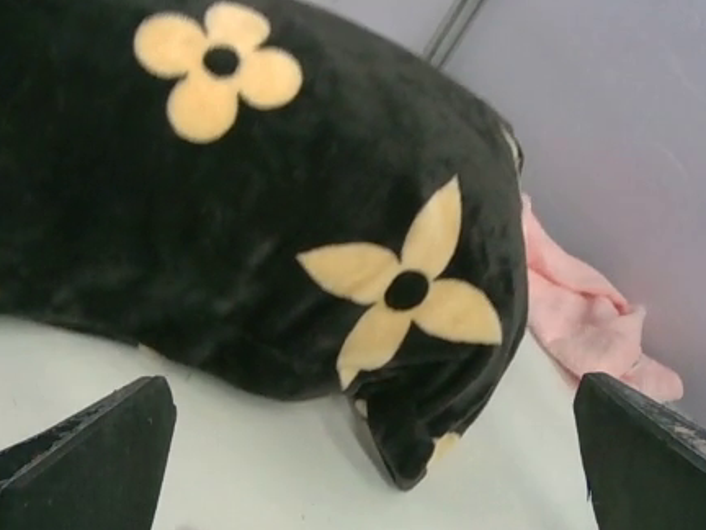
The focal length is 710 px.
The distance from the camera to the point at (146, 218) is 0.454 m.
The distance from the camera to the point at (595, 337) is 0.750 m.
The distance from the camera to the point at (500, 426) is 0.655 m.
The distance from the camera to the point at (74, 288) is 0.478 m.
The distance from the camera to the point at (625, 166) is 0.866 m.
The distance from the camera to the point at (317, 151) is 0.476 m.
